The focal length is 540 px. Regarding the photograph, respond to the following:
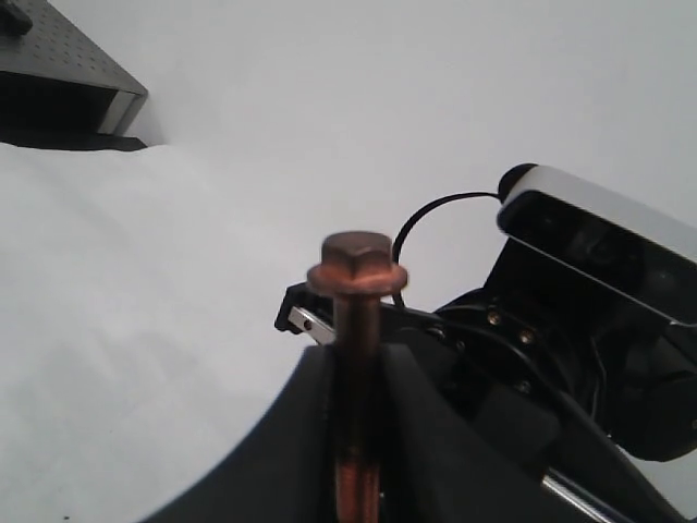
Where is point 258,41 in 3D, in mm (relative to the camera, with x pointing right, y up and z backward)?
(-128, 277, -761)

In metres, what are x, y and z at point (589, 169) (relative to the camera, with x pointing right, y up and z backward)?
(0.302, 0.086, -0.681)

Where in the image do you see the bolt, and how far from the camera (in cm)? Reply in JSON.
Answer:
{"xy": [356, 328], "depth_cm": 10.3}

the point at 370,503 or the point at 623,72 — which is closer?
the point at 370,503

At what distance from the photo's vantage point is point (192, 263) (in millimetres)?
613

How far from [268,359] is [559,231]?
16.54 inches

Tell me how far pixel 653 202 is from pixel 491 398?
0.615 m

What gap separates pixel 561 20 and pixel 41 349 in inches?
25.51

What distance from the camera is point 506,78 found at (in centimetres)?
68.5

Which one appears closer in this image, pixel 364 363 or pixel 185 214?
pixel 364 363

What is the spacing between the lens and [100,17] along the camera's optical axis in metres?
0.826

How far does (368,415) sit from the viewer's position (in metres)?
0.107

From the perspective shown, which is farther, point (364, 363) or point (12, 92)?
point (12, 92)

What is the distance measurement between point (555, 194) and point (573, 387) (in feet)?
0.218

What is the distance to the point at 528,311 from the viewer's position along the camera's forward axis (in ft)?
0.652

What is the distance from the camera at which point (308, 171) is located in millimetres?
773

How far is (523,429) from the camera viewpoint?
15.2 centimetres

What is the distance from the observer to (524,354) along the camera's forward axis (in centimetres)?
17.7
